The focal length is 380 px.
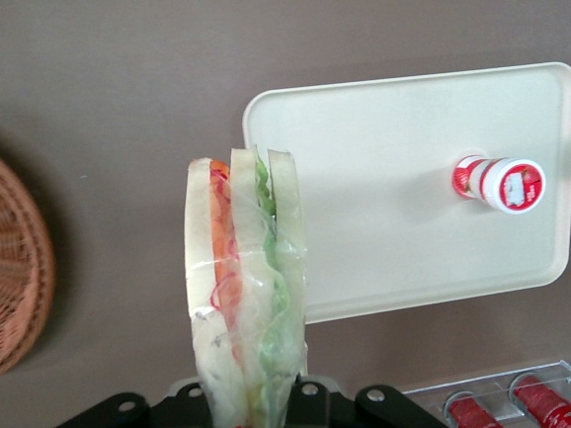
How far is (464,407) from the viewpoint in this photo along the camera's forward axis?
48.6 cm

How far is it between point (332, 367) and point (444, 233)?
21.3 cm

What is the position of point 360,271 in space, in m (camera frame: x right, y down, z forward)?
(0.088, 0.067, 0.451)

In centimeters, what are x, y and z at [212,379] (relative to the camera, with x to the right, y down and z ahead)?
(-2.1, 4.7, 10.8)

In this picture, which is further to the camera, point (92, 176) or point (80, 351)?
point (80, 351)

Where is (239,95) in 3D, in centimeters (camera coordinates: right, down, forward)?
(-4.8, -12.3, 39.8)

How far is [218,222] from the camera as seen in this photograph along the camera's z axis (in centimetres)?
12.6

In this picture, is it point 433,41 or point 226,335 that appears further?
point 433,41

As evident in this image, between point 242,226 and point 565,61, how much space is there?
1.576 ft

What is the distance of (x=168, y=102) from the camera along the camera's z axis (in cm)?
39.0

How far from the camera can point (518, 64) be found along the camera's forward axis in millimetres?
426

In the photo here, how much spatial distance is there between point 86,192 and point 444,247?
1.338 ft

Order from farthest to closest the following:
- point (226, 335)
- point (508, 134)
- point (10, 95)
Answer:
point (508, 134) → point (10, 95) → point (226, 335)

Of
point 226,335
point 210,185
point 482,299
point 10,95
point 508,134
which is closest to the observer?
point 226,335

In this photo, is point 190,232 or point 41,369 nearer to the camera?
point 190,232

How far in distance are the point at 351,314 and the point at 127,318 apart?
26.0 centimetres

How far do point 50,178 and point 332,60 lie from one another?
0.32 meters

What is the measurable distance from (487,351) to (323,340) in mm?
222

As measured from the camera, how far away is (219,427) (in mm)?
104

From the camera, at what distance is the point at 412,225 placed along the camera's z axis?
44.8cm

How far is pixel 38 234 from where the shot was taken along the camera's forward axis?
0.34 meters

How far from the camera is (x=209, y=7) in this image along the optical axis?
37.7 cm

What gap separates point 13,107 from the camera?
0.37m
